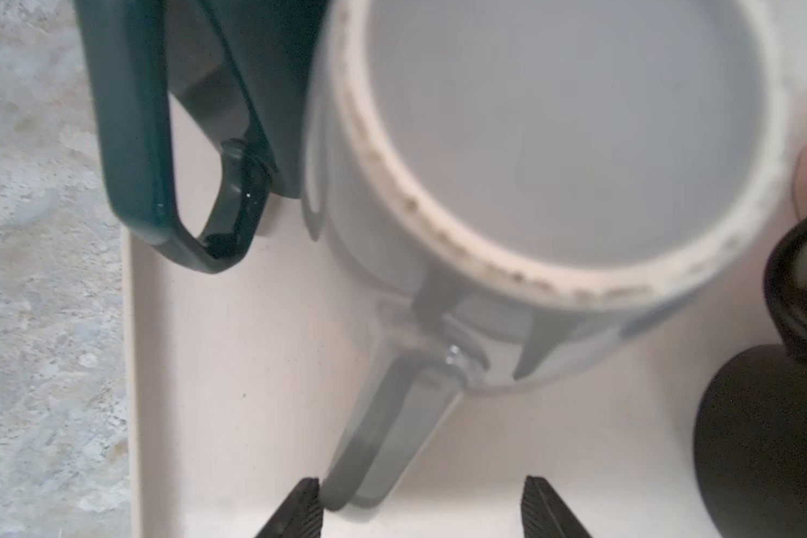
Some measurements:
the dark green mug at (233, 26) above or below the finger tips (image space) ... above
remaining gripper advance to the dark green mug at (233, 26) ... 2 centimeters
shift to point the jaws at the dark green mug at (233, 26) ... 4 centimeters left and 10 centimeters up
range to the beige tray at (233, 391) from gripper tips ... 8 centimeters
